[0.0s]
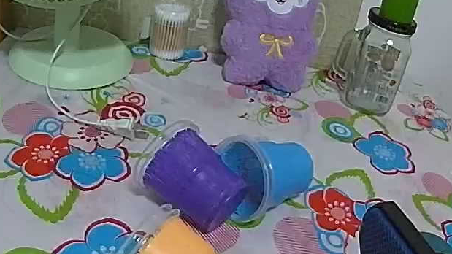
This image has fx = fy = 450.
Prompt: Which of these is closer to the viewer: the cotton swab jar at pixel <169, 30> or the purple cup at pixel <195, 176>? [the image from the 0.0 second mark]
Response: The purple cup is closer.

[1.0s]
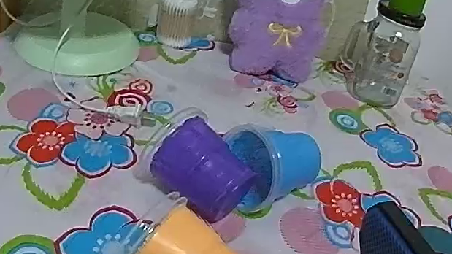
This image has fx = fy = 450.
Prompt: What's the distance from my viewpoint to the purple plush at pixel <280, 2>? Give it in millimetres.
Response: Estimated at 586 mm.

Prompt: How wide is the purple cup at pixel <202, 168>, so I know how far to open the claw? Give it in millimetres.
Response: About 82 mm across.

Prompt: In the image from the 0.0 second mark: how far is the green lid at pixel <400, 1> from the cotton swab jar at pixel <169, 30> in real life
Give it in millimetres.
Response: approx 334 mm

